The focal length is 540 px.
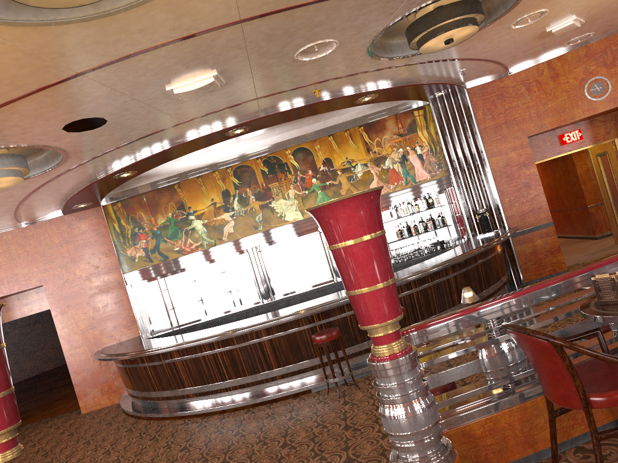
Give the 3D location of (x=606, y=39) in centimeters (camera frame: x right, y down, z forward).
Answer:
(471, -316, 846)

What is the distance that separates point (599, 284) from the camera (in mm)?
2766

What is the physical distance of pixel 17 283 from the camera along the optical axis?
9.56 metres

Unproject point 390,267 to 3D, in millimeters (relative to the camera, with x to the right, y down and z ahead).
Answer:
(379, 135, 2480)

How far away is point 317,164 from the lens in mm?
9710

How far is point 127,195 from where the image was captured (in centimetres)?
983

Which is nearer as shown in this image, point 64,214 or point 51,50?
point 51,50

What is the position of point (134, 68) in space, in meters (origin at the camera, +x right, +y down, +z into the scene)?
(-1.41, -1.38, 4.32)

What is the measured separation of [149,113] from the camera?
5557 mm

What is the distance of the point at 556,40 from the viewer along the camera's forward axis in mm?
7896

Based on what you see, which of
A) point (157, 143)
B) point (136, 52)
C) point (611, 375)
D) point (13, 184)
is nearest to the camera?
point (611, 375)

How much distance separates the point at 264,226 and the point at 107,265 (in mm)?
2954

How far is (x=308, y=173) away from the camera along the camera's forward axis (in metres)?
9.72

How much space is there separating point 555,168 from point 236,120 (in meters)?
8.89

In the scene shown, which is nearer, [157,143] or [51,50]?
[51,50]

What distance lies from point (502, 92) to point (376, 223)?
7.84m

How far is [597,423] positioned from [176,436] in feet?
16.7

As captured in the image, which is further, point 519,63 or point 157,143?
point 519,63

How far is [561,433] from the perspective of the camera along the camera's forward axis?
2.87 metres

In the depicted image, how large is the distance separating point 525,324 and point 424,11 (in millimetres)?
3832

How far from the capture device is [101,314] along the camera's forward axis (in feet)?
31.9

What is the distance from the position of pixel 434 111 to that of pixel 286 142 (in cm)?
267

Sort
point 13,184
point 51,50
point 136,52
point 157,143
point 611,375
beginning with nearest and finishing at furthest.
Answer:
point 611,375, point 51,50, point 136,52, point 13,184, point 157,143
